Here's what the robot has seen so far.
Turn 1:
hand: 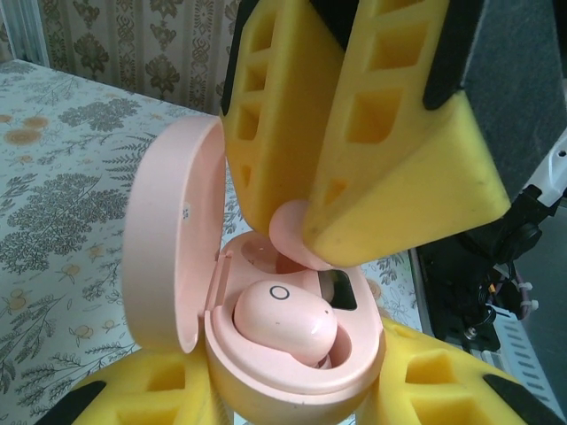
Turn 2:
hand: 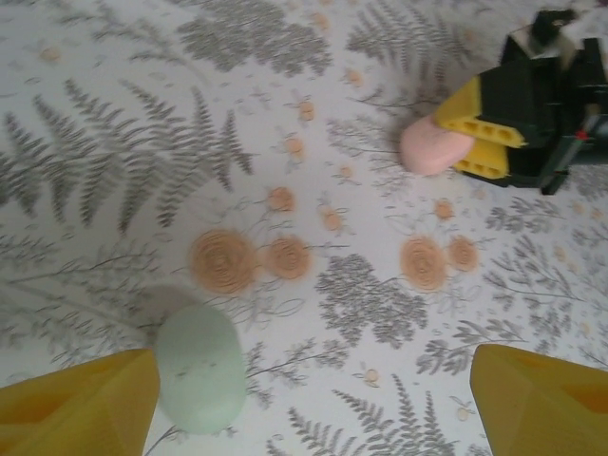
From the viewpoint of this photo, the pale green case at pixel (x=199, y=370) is 0.172 meters away.
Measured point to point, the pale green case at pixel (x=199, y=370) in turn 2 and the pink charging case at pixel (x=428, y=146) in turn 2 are 0.219 meters apart.
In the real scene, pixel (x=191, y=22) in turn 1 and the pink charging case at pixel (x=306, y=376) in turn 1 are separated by 0.667 meters, point to point.
